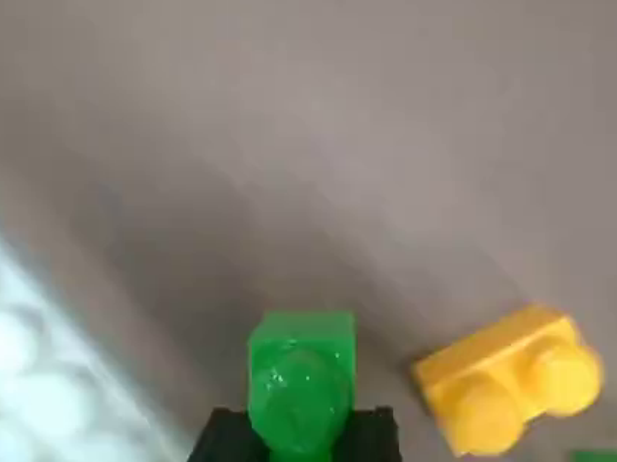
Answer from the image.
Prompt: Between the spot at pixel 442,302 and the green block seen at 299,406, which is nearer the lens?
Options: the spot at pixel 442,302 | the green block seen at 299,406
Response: the green block seen at 299,406

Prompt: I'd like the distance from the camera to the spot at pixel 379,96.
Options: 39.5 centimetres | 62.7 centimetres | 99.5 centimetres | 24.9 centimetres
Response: 24.9 centimetres

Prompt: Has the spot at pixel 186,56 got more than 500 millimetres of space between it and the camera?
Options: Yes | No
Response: No

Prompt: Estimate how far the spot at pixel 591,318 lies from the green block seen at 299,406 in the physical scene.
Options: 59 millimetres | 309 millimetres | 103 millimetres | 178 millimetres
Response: 178 millimetres

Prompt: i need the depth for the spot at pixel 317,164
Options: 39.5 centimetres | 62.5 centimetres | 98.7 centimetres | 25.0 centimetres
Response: 25.0 centimetres

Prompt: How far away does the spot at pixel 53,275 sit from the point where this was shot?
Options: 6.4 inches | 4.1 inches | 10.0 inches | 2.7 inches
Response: 10.0 inches

